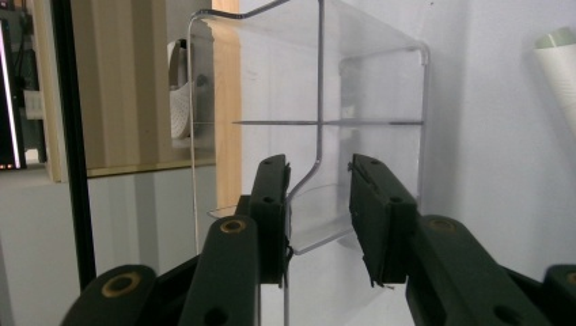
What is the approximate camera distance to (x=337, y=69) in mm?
197

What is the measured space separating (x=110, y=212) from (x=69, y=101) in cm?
54.1

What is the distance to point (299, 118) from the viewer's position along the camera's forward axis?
0.23 metres

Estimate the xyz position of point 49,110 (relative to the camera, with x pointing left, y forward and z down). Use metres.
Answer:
(0.817, 1.002, -0.178)

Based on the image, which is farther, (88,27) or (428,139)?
(88,27)

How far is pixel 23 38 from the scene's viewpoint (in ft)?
3.69

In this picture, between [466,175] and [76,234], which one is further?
[76,234]

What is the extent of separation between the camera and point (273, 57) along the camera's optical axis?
0.812ft

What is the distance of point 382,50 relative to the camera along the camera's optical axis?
171mm

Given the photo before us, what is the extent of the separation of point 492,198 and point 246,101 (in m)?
0.21

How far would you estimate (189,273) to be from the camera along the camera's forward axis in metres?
0.07

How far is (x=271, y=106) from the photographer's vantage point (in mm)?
258

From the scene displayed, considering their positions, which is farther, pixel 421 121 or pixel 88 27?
pixel 88 27

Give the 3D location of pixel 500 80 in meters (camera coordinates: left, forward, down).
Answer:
(-0.095, 0.129, -0.036)

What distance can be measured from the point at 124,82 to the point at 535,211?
51.55 inches

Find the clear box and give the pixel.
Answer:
(370, 82)

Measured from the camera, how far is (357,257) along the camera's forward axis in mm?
199

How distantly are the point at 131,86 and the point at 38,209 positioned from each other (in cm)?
54.5
